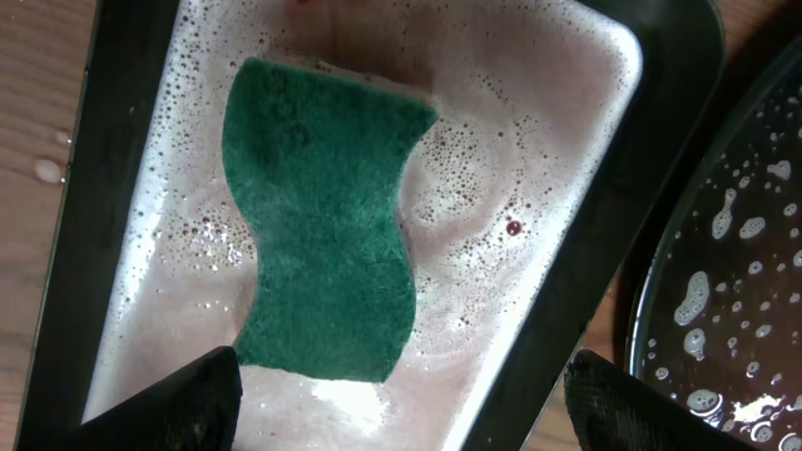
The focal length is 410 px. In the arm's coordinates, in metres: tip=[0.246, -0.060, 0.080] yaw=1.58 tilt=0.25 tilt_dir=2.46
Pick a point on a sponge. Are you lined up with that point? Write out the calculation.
Sponge: at (328, 214)
Spot straight below the gripper: (373, 270)
Offset right in the picture: about -0.017 m
Offset up in the picture: about 0.023 m
Picture right, in the arm's axes = (cos(yaw), sin(yaw)) = (cos(1.58), sin(1.58)) = (-0.009, 1.000)
Picture up, in the arm's axes = (-sin(yaw), cos(yaw)) = (-1.000, -0.009)
Move = offset right * picture right + offset up * picture up = -0.017 * (-0.009, 1.000) + 0.023 * (-1.000, -0.009) = (-0.023, -0.017) m
Goal = tip + move = (0.246, -0.060) + (-0.023, -0.017) = (0.223, -0.077) m
Length of the move = sqrt((-0.023)^2 + (-0.017)^2) = 0.029 m
Lined up (within 0.02 m)? 0.029 >= 0.02, so no
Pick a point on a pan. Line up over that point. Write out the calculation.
Pan: at (113, 163)
Spot straight below the gripper: (373, 270)
Offset right in the picture: about -0.100 m
Offset up in the picture: about 0.039 m
Picture right, in the arm's axes = (cos(yaw), sin(yaw)) = (cos(1.58), sin(1.58)) = (-0.009, 1.000)
Picture up, in the arm's axes = (-sin(yaw), cos(yaw)) = (-1.000, -0.009)
Move = offset right * picture right + offset up * picture up = -0.100 * (-0.009, 1.000) + 0.039 * (-1.000, -0.009) = (-0.038, -0.100) m
Goal = tip + move = (0.246, -0.060) + (-0.038, -0.100) = (0.208, -0.160) m
Length of the move = sqrt((-0.038)^2 + (-0.100)^2) = 0.107 m
Lined up before moving (within 0.02 m)? 0.107 >= 0.02, so no
